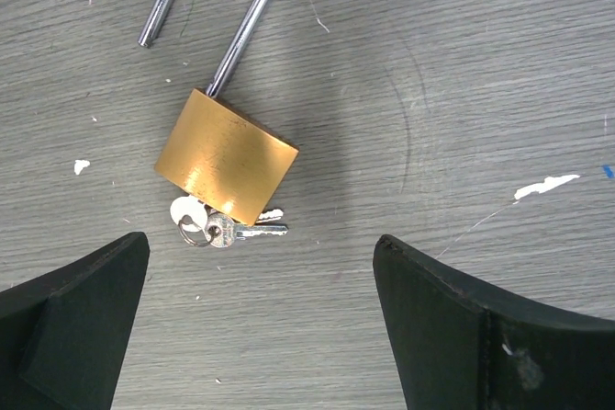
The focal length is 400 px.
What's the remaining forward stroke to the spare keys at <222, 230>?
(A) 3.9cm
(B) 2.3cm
(A)
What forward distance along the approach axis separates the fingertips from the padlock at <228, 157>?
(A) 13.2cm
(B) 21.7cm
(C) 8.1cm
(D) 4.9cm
(D)
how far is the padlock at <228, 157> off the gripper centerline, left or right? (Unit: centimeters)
Left by 1.4cm.
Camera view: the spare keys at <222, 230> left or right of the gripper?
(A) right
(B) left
(B)
